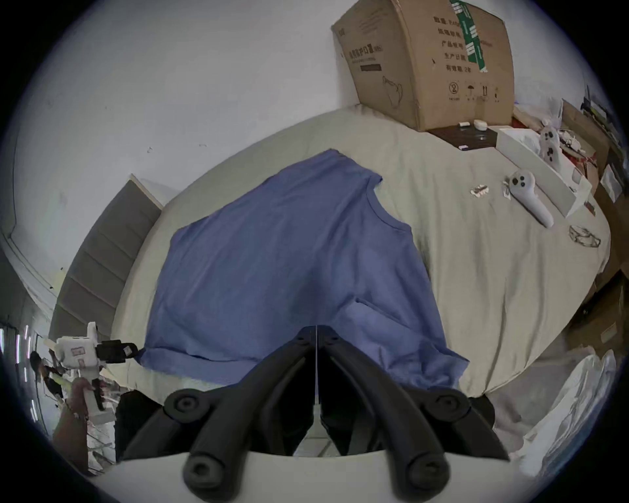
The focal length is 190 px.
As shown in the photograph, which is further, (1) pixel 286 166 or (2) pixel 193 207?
(2) pixel 193 207

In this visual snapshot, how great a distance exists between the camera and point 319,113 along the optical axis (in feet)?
2.817

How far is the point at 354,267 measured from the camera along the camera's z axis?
25.9 centimetres

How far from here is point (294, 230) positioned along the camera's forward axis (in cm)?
34.7

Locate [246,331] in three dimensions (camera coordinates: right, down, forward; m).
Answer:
(-0.106, 0.125, 0.261)

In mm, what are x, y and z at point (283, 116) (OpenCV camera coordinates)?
(-172, -749, 843)

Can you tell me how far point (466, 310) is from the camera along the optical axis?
0.563 feet

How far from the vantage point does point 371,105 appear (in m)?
0.680

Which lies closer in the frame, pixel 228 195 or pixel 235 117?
pixel 228 195

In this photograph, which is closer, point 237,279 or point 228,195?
point 237,279

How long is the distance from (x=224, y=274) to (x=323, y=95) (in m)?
1.018

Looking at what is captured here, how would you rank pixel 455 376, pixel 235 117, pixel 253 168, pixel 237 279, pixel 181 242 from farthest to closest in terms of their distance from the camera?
1. pixel 235 117
2. pixel 253 168
3. pixel 181 242
4. pixel 237 279
5. pixel 455 376

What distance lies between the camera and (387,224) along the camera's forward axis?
28.6 centimetres

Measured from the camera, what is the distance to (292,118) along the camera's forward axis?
33.83 inches

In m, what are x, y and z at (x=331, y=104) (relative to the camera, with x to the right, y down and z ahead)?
(0.095, -0.819, 0.821)

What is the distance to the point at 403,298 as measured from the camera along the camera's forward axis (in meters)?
0.212

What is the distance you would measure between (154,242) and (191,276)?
58.7cm

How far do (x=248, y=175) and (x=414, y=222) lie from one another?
58.0cm

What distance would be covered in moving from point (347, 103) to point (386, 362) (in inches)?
45.71

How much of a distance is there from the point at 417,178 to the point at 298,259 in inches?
11.36

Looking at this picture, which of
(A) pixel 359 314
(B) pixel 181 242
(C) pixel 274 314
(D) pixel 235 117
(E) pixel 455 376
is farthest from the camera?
(D) pixel 235 117

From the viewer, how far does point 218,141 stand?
0.872 meters

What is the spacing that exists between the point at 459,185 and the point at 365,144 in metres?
0.293
